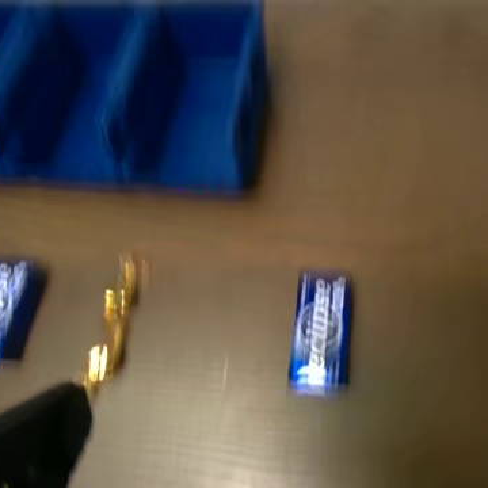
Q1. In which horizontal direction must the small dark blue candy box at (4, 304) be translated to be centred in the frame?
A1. Right

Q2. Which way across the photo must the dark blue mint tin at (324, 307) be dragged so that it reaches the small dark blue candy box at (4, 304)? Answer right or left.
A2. Left

